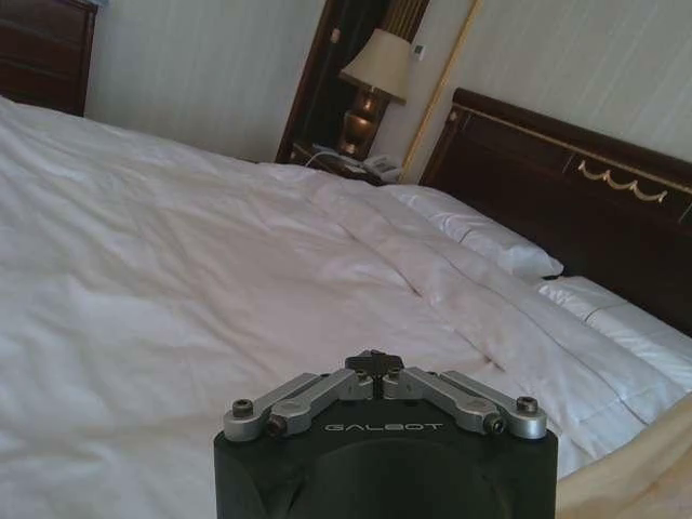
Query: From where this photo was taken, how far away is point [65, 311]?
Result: 0.55 meters
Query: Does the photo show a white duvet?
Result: yes
